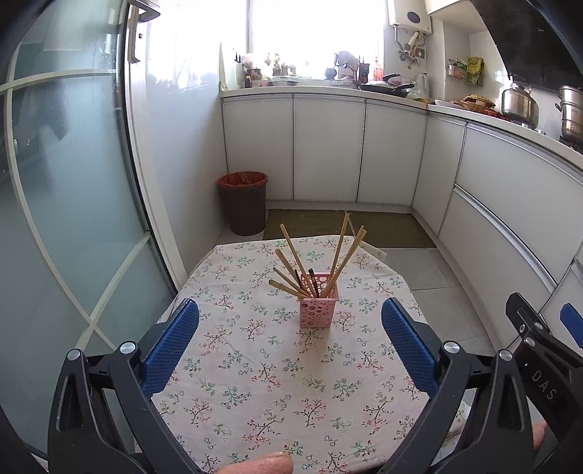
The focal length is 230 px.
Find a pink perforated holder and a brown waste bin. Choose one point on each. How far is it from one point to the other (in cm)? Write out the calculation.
Pink perforated holder: pixel (318, 306), depth ≈ 42.0 cm
Brown waste bin: pixel (243, 202), depth ≈ 110.6 cm
Difference in the image plane ≈ 42.9 cm
Depth difference = 110.6 - 42.0 = 68.6 cm
Straight-line distance = √(difference in the image plane² + depth difference²) = √(42.9² + 68.6²) = 80.9 cm
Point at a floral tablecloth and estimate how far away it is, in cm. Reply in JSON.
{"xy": [254, 364], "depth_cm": 38.6}
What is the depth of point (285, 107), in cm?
107.4
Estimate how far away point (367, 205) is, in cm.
141.5
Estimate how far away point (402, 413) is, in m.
0.278
